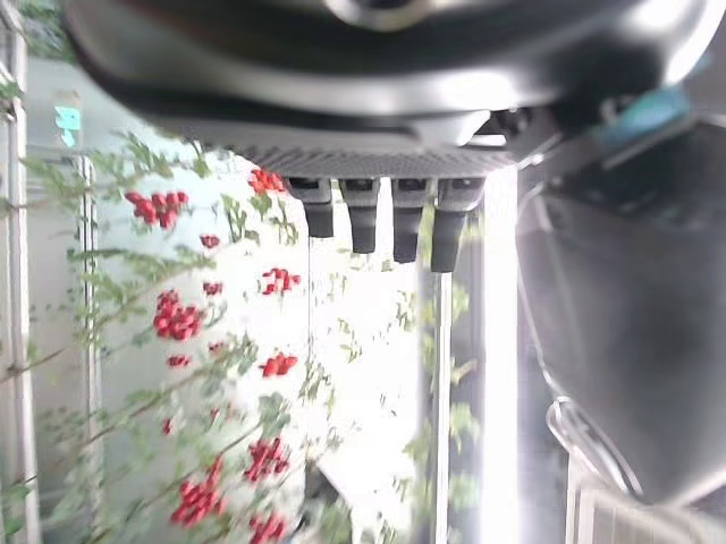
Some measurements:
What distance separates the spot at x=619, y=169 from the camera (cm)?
6.8 centimeters
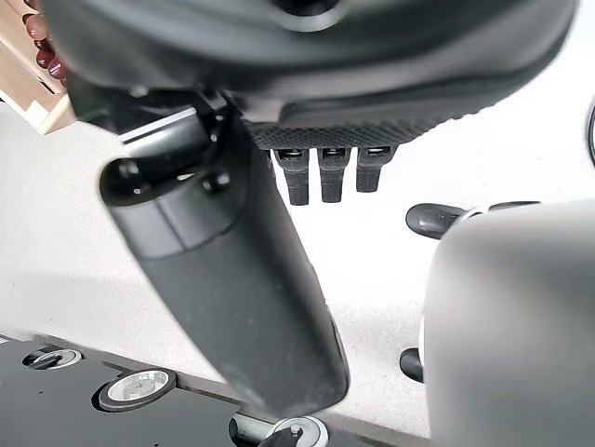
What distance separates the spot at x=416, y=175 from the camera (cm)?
54.6 centimeters
